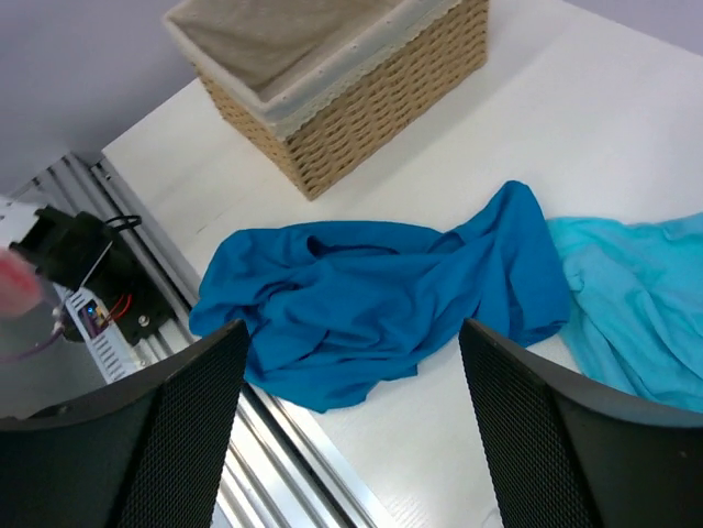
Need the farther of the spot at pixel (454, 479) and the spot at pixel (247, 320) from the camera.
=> the spot at pixel (247, 320)
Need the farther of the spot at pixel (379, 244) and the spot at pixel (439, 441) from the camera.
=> the spot at pixel (379, 244)
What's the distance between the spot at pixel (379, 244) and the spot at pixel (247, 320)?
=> around 18.0 cm
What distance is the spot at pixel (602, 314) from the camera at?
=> around 43.2 cm
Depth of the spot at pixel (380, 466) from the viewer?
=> around 44.3 cm
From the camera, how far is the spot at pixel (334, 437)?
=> around 46.4 cm
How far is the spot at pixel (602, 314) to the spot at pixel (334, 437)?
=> around 30.6 cm
